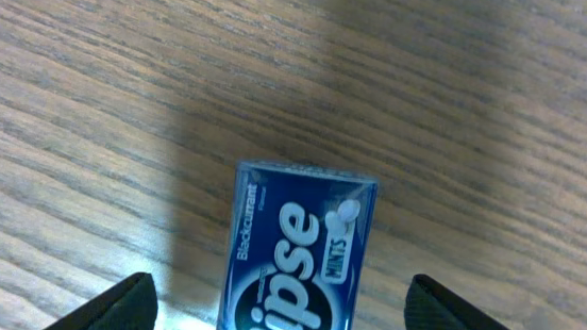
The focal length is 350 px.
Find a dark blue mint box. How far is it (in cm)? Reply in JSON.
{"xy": [302, 205], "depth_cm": 9.0}
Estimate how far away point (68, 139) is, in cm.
11.4
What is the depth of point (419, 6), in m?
0.110
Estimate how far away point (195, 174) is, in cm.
11.4
